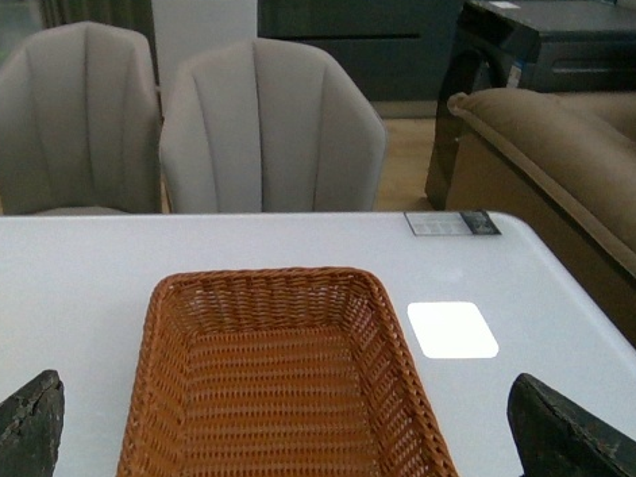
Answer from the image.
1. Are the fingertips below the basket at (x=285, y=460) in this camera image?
no
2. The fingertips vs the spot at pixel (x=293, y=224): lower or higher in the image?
lower
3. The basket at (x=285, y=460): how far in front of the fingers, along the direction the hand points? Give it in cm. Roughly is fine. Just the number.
24
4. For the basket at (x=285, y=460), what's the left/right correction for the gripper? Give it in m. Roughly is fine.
0.03 right
